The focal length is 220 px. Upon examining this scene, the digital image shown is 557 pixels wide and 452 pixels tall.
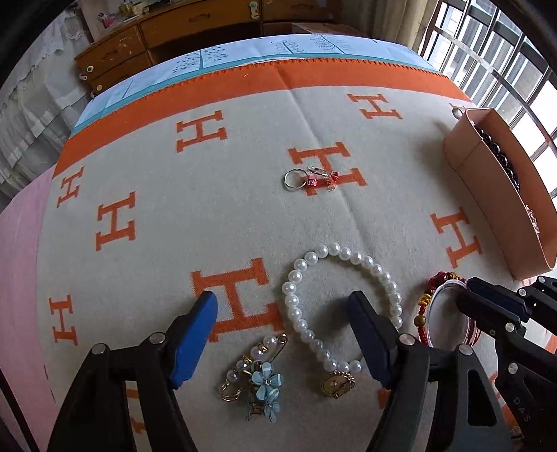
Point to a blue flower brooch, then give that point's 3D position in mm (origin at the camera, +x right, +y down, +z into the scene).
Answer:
(266, 383), at (-6, 79, 90)

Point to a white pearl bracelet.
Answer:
[343, 253]

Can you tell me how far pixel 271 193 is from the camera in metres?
0.148

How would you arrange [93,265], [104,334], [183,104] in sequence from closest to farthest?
[104,334] < [93,265] < [183,104]

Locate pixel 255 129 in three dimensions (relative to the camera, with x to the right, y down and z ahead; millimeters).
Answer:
(-19, -81, 173)

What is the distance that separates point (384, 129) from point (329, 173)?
83 millimetres

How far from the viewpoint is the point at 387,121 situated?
17.9cm

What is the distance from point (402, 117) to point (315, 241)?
171mm

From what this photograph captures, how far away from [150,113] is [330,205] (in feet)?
0.723

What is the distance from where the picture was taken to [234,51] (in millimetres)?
252

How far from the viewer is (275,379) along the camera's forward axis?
9.4cm

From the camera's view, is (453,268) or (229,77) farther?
(229,77)

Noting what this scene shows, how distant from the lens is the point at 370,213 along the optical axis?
0.141 m

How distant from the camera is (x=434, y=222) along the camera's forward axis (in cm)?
13.8

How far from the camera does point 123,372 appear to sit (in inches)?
2.07

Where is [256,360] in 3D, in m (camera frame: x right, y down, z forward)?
(-0.012, 0.073, 0.104)

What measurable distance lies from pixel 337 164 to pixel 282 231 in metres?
0.067

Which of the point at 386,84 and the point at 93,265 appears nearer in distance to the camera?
the point at 93,265

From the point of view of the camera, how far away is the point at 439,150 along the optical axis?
0.167 metres
